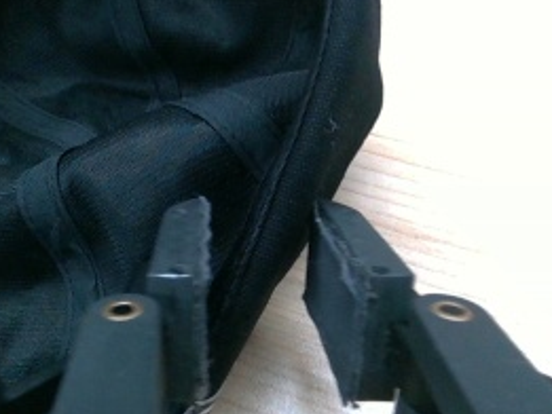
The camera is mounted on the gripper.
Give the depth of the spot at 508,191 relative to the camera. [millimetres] Approx. 166 millimetres.
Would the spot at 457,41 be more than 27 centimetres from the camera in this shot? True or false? False.
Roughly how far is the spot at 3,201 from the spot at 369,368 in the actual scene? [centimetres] Approx. 11.0 centimetres.
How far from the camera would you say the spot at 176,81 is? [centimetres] Approx. 18.4 centimetres.
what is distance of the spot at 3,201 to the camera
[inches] Approx. 4.9 inches.
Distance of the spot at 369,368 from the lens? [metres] Approx. 0.075 metres.
